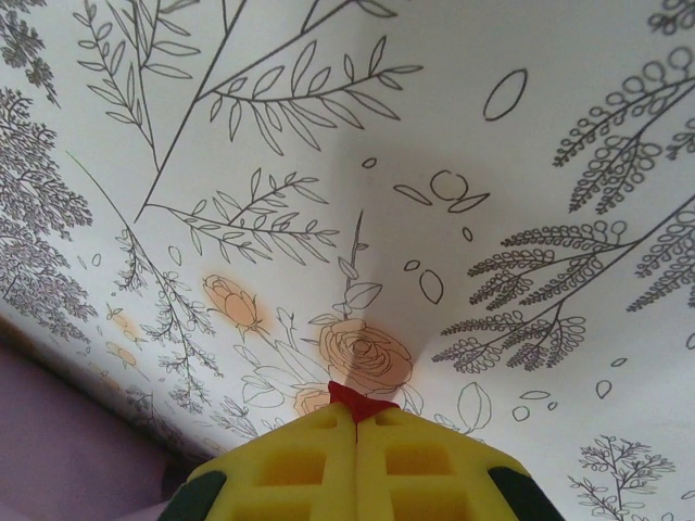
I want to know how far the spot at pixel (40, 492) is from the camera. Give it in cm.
18.8cm.

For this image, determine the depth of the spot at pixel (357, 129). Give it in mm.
70mm.

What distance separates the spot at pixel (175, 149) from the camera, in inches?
3.5in.

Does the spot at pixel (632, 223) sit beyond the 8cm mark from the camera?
No.

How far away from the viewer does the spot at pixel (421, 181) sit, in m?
0.071m.

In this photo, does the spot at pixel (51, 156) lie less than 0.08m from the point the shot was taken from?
No.

